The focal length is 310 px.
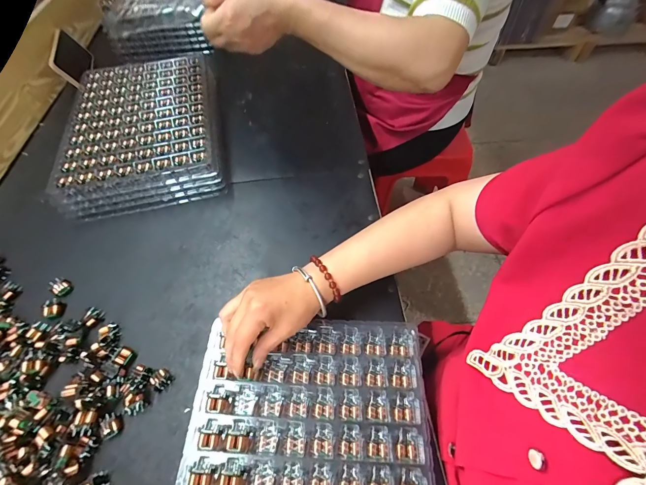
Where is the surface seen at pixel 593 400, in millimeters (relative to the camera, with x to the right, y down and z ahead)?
(159, 93, 184)

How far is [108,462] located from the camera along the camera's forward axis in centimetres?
32.6

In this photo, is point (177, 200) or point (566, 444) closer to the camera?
point (566, 444)

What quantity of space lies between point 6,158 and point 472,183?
30.16 inches

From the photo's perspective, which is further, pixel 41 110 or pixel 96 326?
pixel 41 110

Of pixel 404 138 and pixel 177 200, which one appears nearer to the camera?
pixel 177 200

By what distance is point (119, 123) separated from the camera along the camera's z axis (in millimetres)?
546

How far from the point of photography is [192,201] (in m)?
0.521

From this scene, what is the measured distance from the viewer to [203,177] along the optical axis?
1.625 ft

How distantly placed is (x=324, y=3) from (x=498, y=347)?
452 millimetres

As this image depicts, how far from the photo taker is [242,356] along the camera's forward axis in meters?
0.317

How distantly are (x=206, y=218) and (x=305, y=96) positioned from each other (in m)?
0.437

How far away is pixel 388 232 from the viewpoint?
0.356m

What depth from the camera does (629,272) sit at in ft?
0.587

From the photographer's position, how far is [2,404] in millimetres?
347

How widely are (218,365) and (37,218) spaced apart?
43.9 cm

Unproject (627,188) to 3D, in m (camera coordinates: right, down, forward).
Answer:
(0.185, -0.033, 0.190)

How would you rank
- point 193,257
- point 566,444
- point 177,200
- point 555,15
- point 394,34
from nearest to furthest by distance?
point 566,444 → point 394,34 → point 193,257 → point 177,200 → point 555,15

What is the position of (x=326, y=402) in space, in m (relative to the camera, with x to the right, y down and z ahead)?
(0.003, 0.171, 0.335)

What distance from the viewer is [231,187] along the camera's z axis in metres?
0.531

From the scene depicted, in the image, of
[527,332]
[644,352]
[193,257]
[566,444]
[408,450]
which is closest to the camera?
[644,352]

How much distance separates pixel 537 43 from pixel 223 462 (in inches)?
95.29

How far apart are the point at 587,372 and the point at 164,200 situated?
1.806 feet
